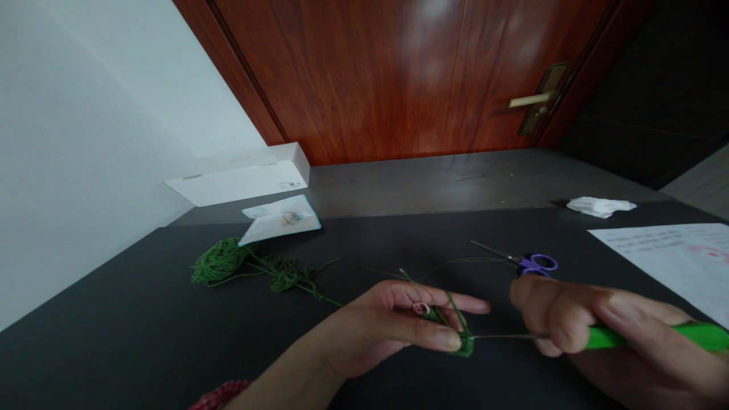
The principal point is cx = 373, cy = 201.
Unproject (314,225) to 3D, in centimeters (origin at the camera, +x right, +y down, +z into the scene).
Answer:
(-13.5, 7.2, 41.4)

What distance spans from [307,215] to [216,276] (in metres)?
0.218

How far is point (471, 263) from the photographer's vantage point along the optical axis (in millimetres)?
291

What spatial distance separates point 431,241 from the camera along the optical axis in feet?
1.131

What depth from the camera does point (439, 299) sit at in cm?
15.1

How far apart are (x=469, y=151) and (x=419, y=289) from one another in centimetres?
74.3

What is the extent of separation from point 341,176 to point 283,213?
0.956 ft

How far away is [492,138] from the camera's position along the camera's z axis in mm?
664

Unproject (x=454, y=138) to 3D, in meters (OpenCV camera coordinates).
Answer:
(0.302, -0.310, 0.669)

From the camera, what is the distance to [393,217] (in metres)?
0.417

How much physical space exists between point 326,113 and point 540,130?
0.744m

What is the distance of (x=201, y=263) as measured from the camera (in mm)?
308

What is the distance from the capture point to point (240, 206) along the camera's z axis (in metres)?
0.608

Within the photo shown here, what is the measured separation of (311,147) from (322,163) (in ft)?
0.311

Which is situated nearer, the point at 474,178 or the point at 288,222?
the point at 288,222

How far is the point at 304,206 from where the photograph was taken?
0.474m

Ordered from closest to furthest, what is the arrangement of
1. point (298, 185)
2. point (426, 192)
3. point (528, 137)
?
point (426, 192) < point (298, 185) < point (528, 137)

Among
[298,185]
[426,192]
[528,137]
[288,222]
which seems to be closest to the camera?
[288,222]

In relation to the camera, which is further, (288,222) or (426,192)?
(426,192)

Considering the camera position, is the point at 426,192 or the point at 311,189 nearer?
the point at 426,192

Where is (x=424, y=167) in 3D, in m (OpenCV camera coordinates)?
(0.176, -0.156, 0.621)

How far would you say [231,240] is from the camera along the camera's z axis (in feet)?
1.142

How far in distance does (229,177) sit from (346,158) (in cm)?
40.8
